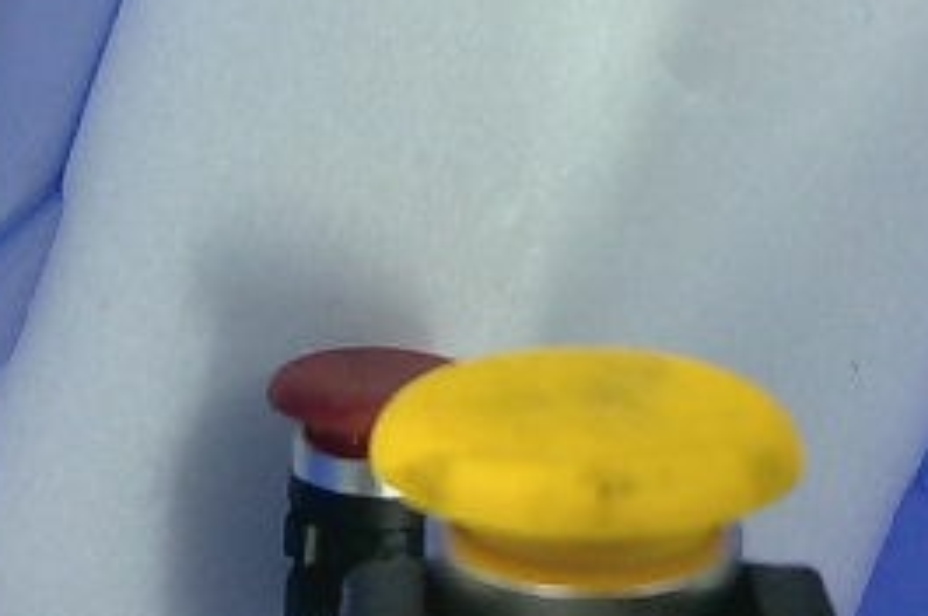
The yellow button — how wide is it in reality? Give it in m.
0.04 meters
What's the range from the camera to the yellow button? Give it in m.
0.15 meters
